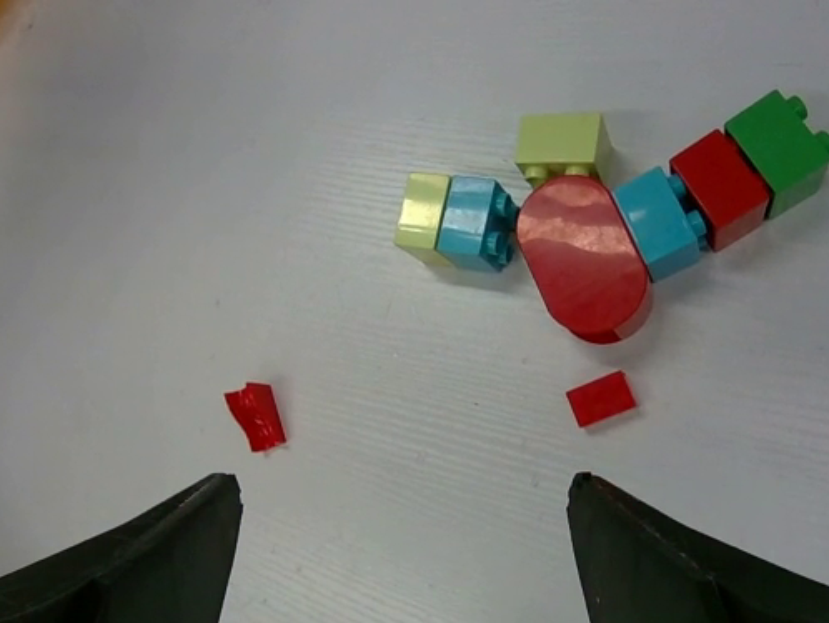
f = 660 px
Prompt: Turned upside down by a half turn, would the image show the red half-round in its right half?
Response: no

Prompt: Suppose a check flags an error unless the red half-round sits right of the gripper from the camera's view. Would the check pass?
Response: yes

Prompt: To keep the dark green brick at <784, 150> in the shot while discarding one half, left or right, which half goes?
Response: left

